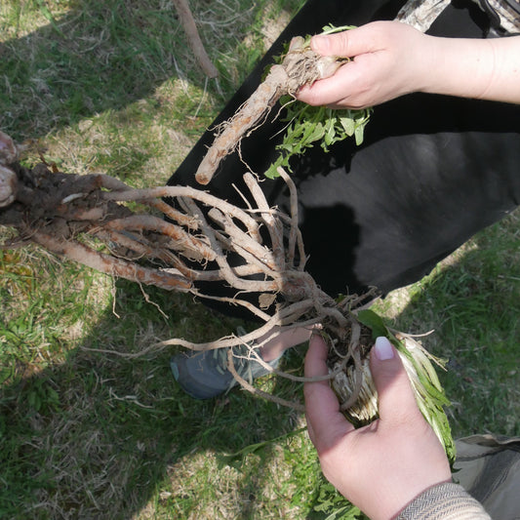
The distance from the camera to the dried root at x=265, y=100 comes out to 55.0 cm.
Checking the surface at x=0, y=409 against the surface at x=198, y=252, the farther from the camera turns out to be the surface at x=0, y=409.
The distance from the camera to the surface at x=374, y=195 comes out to 63.4 cm.
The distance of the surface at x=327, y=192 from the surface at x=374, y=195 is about 5.1 cm.
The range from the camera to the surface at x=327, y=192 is 65.6 cm.
